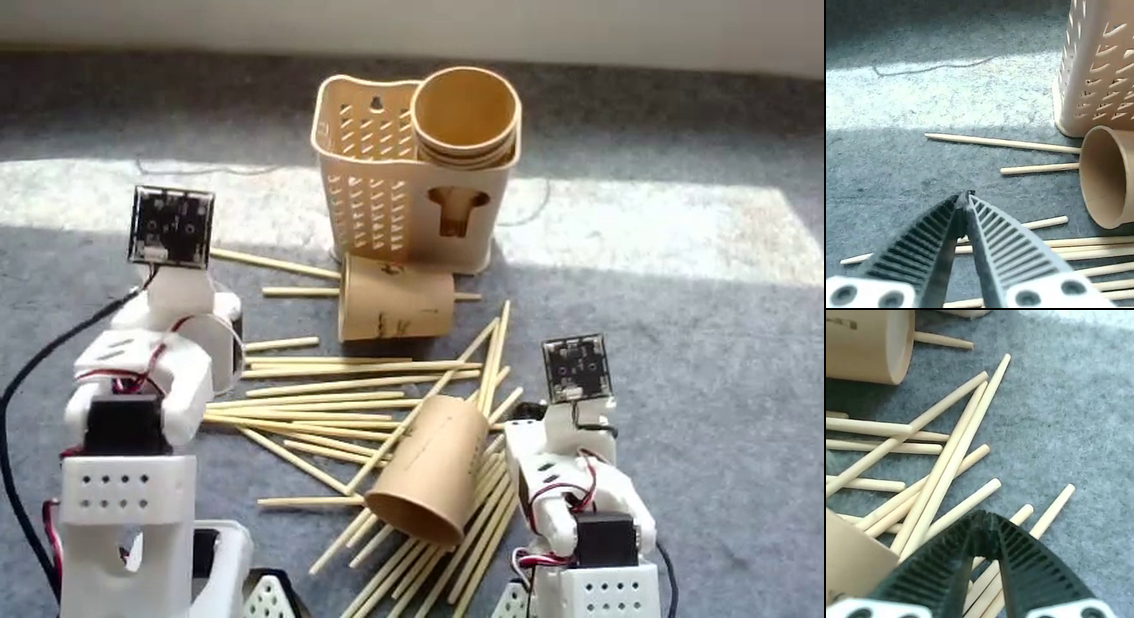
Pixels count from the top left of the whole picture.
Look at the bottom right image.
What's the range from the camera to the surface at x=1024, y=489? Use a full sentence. From the viewpoint of this photo, the surface at x=1024, y=489 is 0.155 m away.
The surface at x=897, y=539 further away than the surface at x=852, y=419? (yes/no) No
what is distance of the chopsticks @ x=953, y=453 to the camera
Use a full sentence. The distance from the camera to the chopsticks @ x=953, y=453 is 0.153 m.
